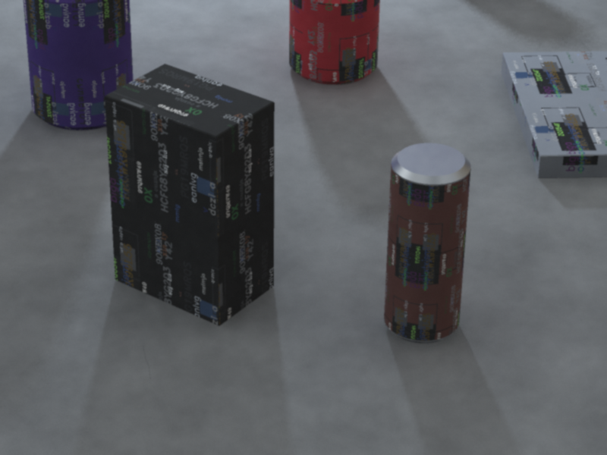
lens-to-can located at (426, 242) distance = 1.106 metres
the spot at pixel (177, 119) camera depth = 1.108 metres
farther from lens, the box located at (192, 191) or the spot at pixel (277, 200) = the spot at pixel (277, 200)
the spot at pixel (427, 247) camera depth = 1.108 metres
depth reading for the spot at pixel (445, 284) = 1.127 metres
